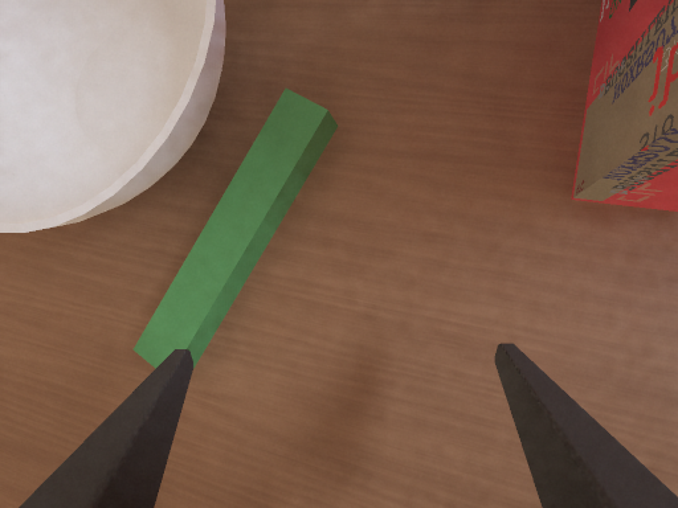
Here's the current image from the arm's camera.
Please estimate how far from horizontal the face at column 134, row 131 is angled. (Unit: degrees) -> 0
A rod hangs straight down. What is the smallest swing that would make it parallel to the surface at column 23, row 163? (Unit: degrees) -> 42
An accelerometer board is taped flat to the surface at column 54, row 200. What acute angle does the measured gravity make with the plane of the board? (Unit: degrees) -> 36
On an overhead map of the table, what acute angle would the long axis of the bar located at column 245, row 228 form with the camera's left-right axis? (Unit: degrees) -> 58
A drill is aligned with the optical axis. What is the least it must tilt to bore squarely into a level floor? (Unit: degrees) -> 15
